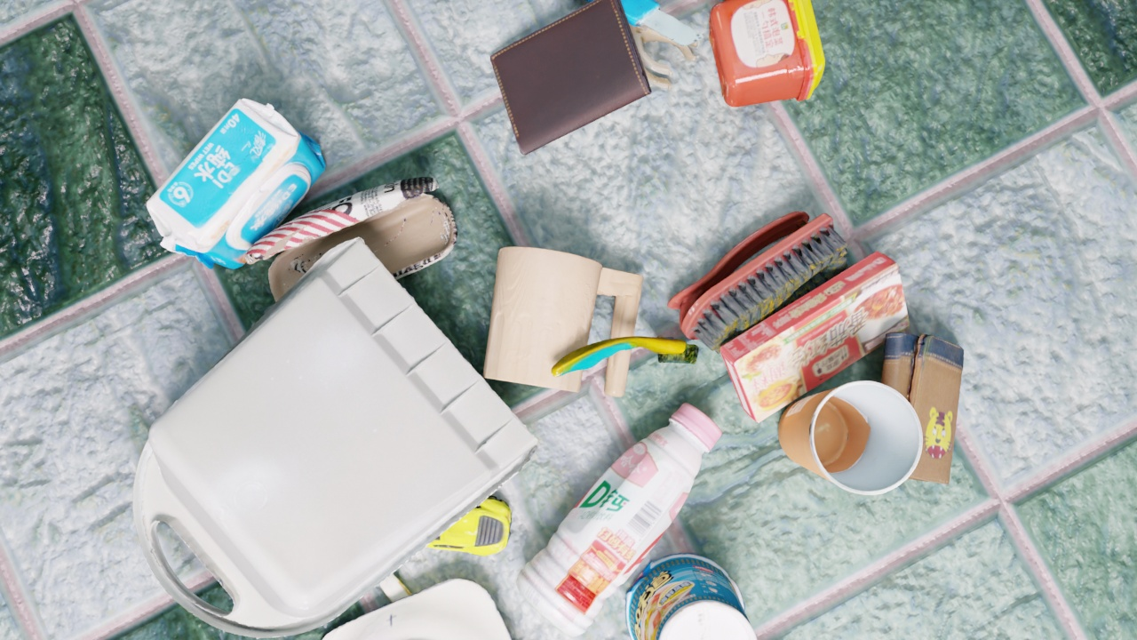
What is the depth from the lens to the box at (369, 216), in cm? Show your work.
Opposite edges: (252, 261), (443, 202)
Physical size across the line of sight ≈ 16.4 cm
Size in the image = √((443 - 252)² + (261 - 202)²) = 200 px
Focal length ≈ 820 px
Depth = focal length · physical size / size in the image = 820 · 16.4 / 200 = 67.2 cm
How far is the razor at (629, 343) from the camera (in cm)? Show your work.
Opposite edges: (557, 363), (698, 349)
Physical size across the line of sight ≈ 11.0 cm
Size in the image = √((698 - 557)² + (363 - 349)²) = 142 px
Depth = focal length · physical size / size in the image = 820 · 11.0 / 142 = 63.5 cm
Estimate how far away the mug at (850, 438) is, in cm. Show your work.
Opposite edges: (778, 437), (922, 437)
Physical size across the line of sight ≈ 10.9 cm
Size in the image = 922 - 778 = 144 px
Depth = focal length · physical size / size in the image = 820 · 10.9 / 144 = 62.1 cm
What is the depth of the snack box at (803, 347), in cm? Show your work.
Opposite edges: (733, 386), (902, 282)
Physical size across the line of sight ≈ 15.9 cm
Size in the image = √((902 - 733)² + (386 - 282)²) = 198 px
Depth = focal length · physical size / size in the image = 820 · 15.9 / 198 = 65.8 cm
